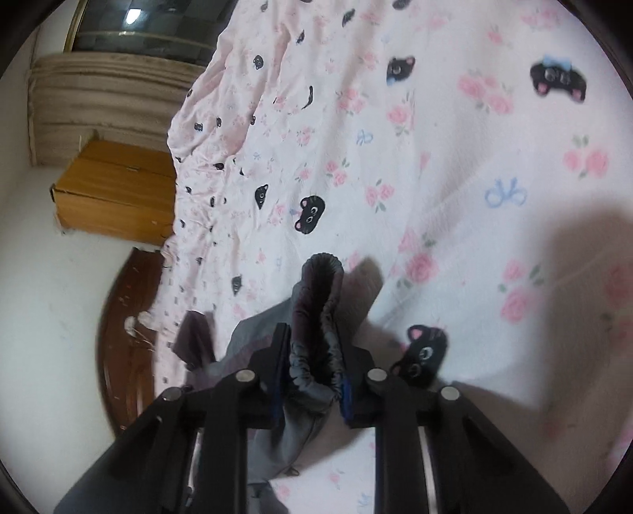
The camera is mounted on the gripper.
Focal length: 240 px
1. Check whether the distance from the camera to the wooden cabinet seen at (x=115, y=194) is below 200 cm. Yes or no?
Yes
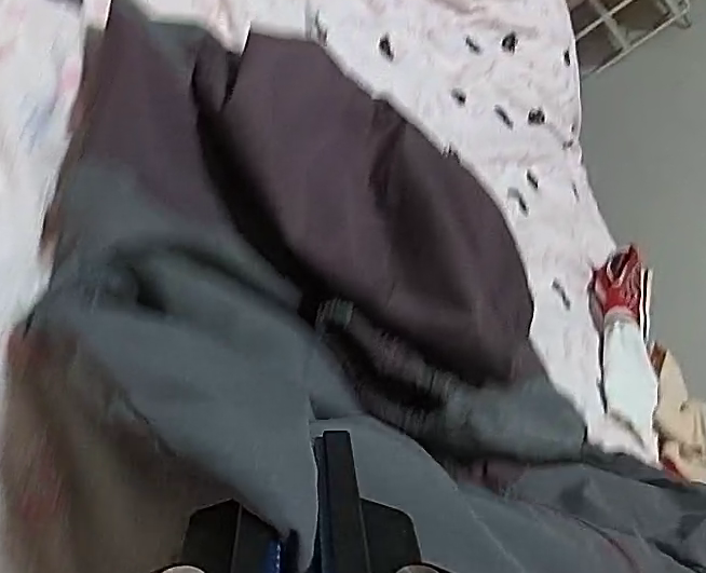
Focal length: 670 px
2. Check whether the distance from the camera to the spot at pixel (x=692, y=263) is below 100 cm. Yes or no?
No
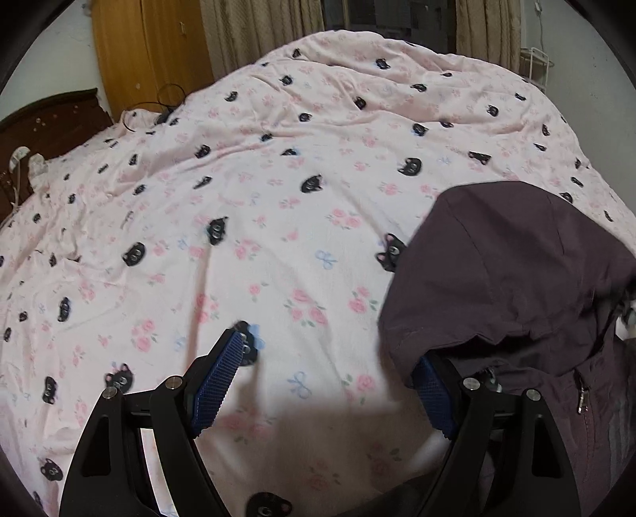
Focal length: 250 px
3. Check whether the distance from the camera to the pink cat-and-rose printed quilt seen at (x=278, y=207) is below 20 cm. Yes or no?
No
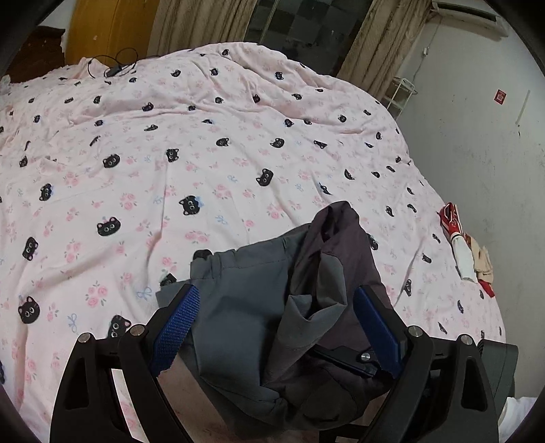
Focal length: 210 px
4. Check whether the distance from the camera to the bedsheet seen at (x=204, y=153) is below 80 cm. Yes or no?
Yes
